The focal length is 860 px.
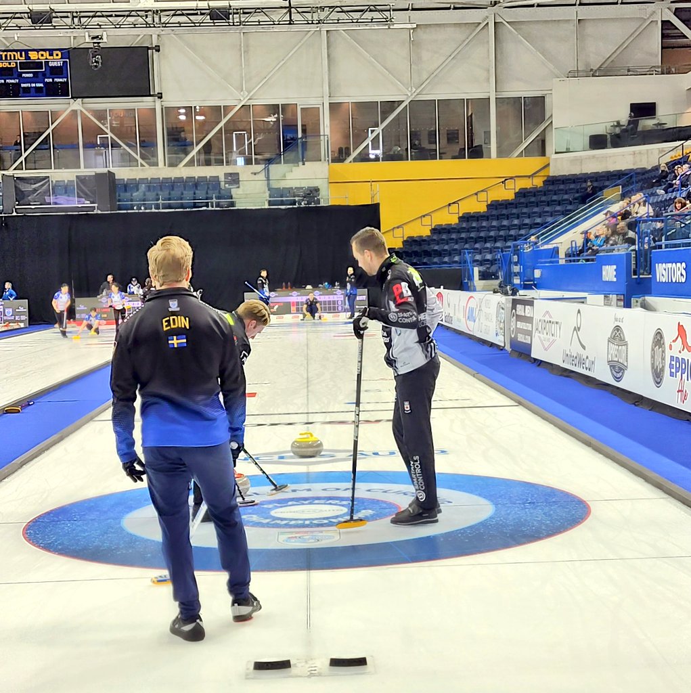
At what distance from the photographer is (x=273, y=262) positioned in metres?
31.0

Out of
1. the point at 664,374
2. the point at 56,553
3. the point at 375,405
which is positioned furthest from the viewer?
the point at 375,405

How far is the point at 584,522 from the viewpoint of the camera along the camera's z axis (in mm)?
5367

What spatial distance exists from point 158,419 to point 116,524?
2.34 m

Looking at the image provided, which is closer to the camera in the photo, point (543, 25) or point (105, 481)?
point (105, 481)

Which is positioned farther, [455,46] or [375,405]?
[455,46]

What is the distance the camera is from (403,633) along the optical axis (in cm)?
364

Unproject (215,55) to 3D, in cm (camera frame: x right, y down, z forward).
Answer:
(-516, -1156, 3406)

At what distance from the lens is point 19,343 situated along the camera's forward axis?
21984mm

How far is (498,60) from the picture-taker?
34.5 meters

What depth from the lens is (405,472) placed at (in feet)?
23.0

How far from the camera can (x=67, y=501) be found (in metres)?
6.35

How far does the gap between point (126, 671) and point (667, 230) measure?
14801 mm

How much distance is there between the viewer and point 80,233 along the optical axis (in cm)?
3056

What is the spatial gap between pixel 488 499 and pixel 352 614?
236 cm

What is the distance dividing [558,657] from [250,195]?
28.4 metres

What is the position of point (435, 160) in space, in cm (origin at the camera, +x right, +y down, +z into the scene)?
(366, -759, 3494)

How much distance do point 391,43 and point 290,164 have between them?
23.6 ft

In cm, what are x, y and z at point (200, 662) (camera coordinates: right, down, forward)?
(-57, 124, 338)

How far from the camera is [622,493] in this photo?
19.9ft

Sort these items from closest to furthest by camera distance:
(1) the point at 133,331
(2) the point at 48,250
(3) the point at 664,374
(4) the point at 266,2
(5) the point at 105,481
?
(1) the point at 133,331, (5) the point at 105,481, (3) the point at 664,374, (4) the point at 266,2, (2) the point at 48,250

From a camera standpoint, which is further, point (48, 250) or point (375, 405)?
point (48, 250)

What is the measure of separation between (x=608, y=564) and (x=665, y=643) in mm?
1054
